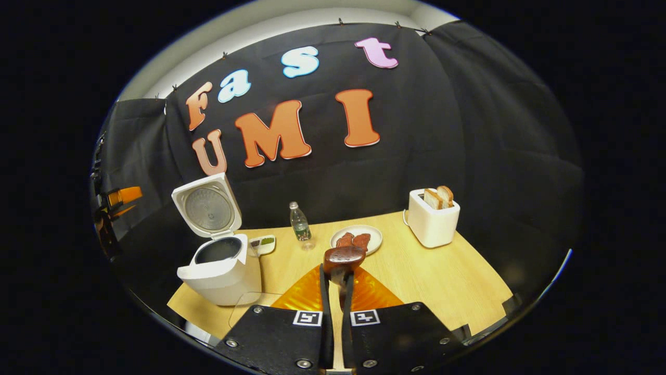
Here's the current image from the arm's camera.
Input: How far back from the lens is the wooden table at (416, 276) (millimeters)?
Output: 384 millimeters
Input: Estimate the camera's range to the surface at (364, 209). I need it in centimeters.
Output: 82.6 centimeters
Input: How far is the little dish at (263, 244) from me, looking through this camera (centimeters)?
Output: 70.6 centimeters
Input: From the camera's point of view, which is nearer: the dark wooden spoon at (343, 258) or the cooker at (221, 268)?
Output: The dark wooden spoon
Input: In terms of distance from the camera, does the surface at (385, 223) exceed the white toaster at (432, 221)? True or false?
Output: True
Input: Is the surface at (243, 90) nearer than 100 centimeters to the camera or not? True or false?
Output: True
